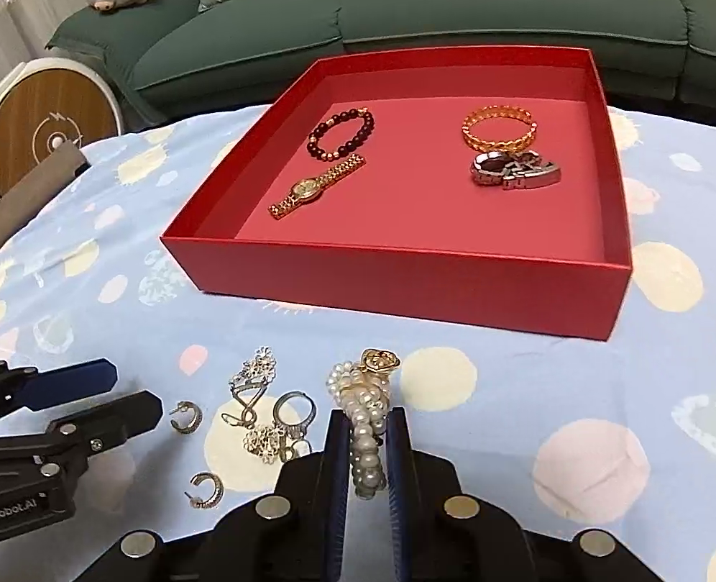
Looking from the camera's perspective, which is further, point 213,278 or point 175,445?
point 213,278

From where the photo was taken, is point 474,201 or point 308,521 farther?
point 474,201

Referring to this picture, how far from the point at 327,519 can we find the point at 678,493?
145 millimetres

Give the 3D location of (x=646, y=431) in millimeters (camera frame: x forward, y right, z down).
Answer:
(147, 119, 57)

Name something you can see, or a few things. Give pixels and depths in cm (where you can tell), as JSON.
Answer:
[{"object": "pearl bracelet", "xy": [366, 416]}, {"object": "grey block", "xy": [29, 193], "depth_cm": 51.1}, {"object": "red tray", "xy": [402, 290], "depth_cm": 20.0}]

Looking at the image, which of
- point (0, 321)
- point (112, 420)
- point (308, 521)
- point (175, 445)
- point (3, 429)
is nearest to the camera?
point (308, 521)

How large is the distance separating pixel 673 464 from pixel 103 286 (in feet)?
1.263

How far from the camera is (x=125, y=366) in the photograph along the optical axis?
0.823ft

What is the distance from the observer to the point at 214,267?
0.789ft

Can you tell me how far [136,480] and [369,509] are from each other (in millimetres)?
126

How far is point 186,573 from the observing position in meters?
0.062

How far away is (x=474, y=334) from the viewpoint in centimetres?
20.2

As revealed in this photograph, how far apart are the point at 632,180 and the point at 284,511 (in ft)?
0.905

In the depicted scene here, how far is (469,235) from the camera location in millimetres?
245

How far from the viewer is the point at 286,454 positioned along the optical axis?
0.612 ft

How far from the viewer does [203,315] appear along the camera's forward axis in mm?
260

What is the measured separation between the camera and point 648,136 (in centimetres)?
26.3

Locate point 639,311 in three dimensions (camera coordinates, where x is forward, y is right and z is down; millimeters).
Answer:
(183, 136, 9)
